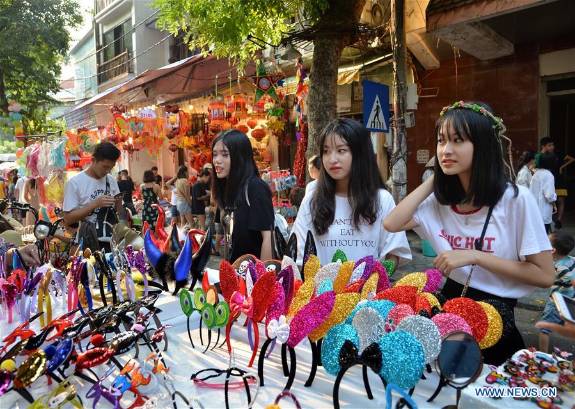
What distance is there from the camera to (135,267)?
1.55m

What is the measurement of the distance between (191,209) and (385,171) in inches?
154

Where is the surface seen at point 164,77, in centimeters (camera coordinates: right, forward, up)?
(-287, 922, 296)

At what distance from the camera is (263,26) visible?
14.6 ft

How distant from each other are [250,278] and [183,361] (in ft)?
1.03

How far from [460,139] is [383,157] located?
6.89 metres

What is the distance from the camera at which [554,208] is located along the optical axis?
17.7 feet

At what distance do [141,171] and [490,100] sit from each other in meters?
12.7

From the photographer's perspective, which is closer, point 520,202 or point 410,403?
point 410,403

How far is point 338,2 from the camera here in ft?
13.8

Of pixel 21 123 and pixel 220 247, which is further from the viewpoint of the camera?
pixel 21 123

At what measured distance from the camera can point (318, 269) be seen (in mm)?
1221

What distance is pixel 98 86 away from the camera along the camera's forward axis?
59.6 feet

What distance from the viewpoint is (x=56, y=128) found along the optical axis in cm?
1293

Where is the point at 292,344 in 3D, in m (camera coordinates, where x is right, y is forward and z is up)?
(0.01, 0.90, -0.32)

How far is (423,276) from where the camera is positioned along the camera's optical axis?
42.6 inches

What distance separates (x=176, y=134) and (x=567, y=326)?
8363 mm

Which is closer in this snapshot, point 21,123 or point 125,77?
point 21,123

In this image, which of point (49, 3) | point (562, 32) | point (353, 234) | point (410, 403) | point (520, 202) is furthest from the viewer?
point (49, 3)

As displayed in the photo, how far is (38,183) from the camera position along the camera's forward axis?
6762 mm

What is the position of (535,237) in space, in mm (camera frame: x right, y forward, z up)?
(716, 1139, -94)

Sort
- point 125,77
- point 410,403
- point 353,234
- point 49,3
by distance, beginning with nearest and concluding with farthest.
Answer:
point 410,403 < point 353,234 < point 49,3 < point 125,77

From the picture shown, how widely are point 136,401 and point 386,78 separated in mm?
7255
